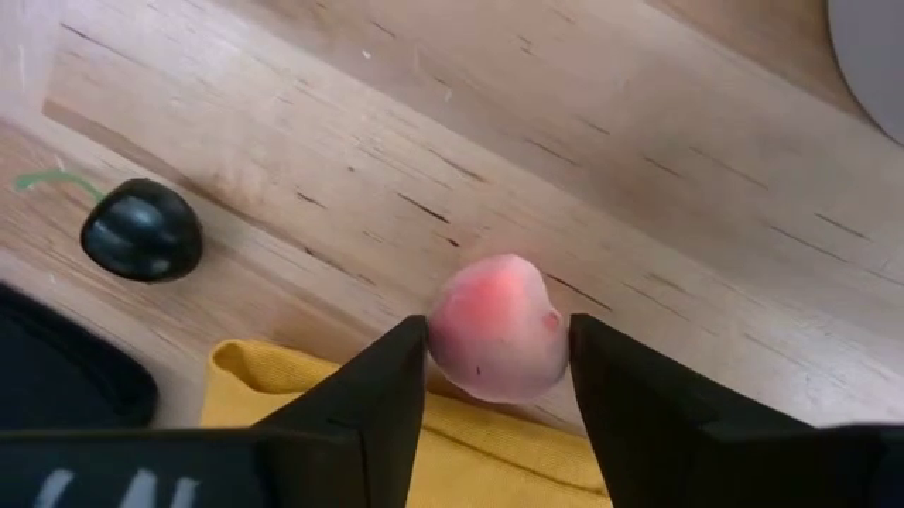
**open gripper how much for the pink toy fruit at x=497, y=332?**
2.9 centimeters

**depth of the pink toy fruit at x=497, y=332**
9.8 centimeters

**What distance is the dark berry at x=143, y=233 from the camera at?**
10.7 centimeters

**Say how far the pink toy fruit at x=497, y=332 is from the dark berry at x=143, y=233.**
8.6 centimeters

